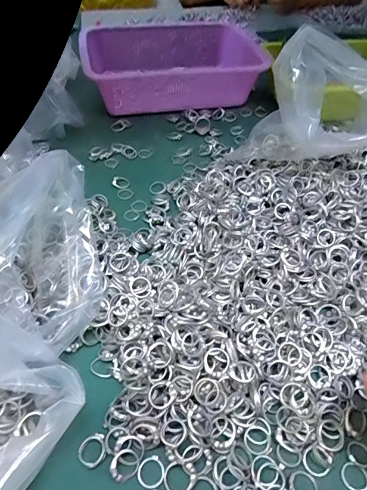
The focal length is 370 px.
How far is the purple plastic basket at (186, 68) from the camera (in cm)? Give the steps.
Edges: (83, 72), (270, 61)
Real span ≈ 34.3 cm
Apparent span = √((270 - 83)² + (72 - 61)²) = 187 px
Depth = focal length · real span / apparent span = 370 · 34.3 / 187 = 67.9 cm
